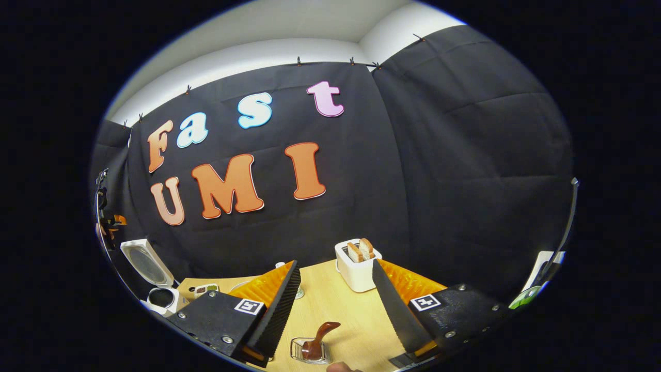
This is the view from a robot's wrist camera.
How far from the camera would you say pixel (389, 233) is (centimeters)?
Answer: 93.6 cm.
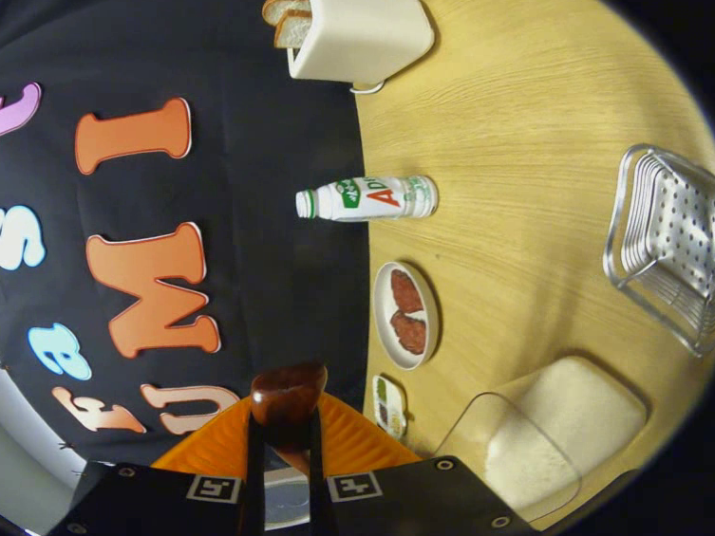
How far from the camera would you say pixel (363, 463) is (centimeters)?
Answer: 8.2 cm.
